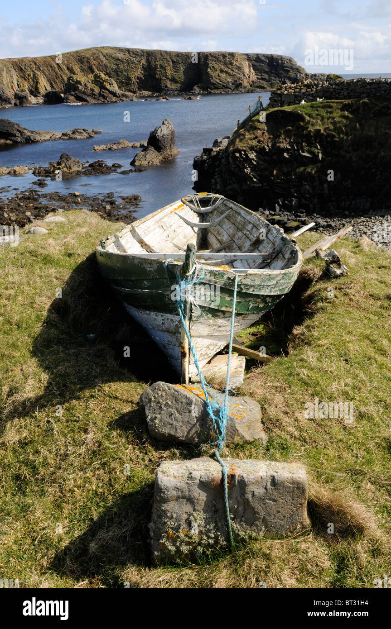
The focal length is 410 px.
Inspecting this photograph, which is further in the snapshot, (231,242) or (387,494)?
(231,242)

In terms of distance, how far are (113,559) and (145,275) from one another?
4.00m

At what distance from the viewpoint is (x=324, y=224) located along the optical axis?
1866 cm

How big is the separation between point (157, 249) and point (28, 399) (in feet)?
16.6

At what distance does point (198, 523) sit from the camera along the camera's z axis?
4004 millimetres

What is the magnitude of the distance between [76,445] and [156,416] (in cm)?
111

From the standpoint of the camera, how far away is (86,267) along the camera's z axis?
29.7ft

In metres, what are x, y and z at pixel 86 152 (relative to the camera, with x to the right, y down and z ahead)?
(-11.41, -16.99, 42.62)

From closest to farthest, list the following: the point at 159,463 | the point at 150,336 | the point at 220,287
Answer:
1. the point at 159,463
2. the point at 220,287
3. the point at 150,336

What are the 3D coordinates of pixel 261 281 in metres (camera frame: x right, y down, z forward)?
(1.10, -0.55, 6.75)

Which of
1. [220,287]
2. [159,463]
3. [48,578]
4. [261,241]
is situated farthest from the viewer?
[261,241]

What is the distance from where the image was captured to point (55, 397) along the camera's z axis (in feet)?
19.5

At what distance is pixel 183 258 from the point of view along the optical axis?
7.30 m

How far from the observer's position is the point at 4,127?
50.8m

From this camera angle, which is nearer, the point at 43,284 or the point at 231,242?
the point at 43,284

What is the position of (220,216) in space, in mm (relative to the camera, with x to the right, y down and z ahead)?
(703, -2731, 11258)

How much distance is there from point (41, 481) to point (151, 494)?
137 centimetres

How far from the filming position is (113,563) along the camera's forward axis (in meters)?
4.11

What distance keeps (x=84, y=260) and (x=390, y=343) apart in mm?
6559

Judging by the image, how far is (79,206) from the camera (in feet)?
80.5

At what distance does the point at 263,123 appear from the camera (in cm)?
2342

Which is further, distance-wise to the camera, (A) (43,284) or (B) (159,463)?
(A) (43,284)

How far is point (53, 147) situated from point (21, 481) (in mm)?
48181
